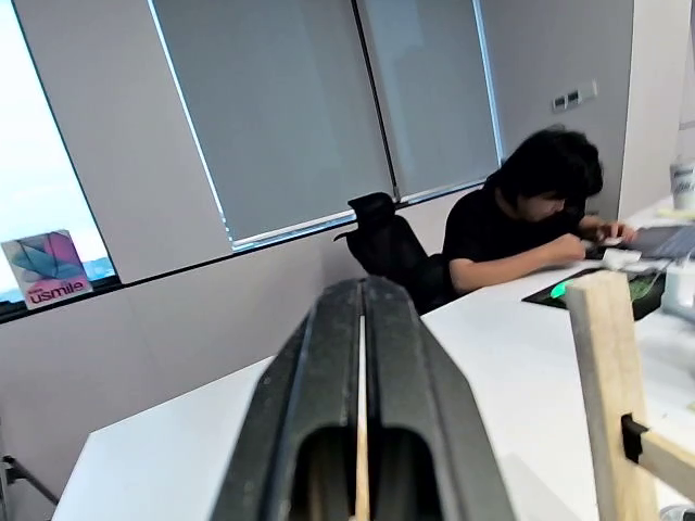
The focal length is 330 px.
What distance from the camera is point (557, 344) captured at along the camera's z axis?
1.841 feet

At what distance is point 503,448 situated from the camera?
0.376 metres

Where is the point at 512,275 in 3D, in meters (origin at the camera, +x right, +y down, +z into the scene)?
(0.437, -0.007, 0.897)

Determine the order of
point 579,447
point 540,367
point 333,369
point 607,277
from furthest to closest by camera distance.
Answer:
1. point 540,367
2. point 579,447
3. point 607,277
4. point 333,369

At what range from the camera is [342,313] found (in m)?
0.073

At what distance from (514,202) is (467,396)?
3.392ft

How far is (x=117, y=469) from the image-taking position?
505 mm

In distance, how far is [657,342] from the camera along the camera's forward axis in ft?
1.643

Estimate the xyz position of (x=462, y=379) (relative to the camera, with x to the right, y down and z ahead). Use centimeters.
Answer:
(2.1, 1.9, 6.2)

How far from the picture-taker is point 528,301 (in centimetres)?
76.1

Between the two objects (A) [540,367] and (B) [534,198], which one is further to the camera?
(B) [534,198]

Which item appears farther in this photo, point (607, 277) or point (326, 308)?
point (607, 277)

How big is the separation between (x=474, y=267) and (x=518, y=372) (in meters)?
0.467

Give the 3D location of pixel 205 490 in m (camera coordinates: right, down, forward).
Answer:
(-0.187, 0.273, 0.424)

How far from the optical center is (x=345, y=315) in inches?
2.84

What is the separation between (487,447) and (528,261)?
37.24 inches

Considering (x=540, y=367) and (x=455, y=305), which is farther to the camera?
(x=455, y=305)

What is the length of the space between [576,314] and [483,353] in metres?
0.424

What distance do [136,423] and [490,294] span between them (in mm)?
836

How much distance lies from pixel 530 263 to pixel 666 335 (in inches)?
15.49

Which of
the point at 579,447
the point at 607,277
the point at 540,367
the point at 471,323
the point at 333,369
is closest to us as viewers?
the point at 333,369

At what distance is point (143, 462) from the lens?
1.660ft

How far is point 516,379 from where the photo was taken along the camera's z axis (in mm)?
493
